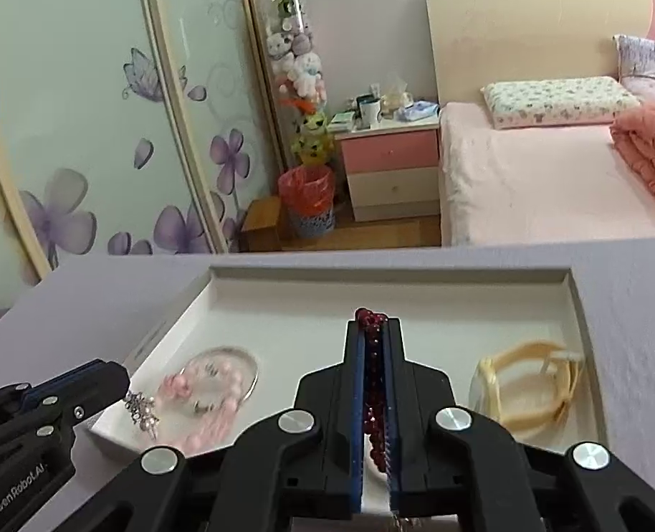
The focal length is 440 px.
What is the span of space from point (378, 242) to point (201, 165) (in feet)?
2.718

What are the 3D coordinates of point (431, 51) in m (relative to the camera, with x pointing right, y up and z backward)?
(0.493, 1.040, -1.937)

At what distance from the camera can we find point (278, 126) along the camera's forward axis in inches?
90.92

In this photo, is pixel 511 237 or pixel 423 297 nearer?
pixel 423 297

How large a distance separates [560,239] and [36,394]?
40.14 inches

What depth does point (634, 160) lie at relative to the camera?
1.118 m

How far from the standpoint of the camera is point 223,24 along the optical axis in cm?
174.3

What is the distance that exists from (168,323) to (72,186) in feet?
2.957

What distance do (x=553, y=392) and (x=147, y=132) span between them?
142.0cm

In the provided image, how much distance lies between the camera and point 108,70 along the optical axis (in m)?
1.138

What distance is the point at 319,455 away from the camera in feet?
0.253

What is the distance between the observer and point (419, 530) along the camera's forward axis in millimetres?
185

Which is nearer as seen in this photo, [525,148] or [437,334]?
[437,334]

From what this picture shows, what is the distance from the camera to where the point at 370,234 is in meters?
2.008

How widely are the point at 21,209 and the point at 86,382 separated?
2.892ft

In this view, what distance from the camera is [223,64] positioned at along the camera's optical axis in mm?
1769

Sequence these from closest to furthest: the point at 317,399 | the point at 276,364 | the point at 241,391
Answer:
1. the point at 317,399
2. the point at 241,391
3. the point at 276,364

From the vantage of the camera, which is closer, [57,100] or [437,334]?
[437,334]

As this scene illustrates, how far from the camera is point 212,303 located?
0.421m

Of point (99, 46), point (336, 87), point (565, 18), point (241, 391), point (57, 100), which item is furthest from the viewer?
point (336, 87)

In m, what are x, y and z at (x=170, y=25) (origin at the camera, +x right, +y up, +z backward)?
(-0.603, 0.859, -1.381)

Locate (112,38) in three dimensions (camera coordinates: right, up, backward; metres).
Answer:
(-0.692, 0.679, -1.126)

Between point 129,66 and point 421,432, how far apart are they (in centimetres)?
147.9
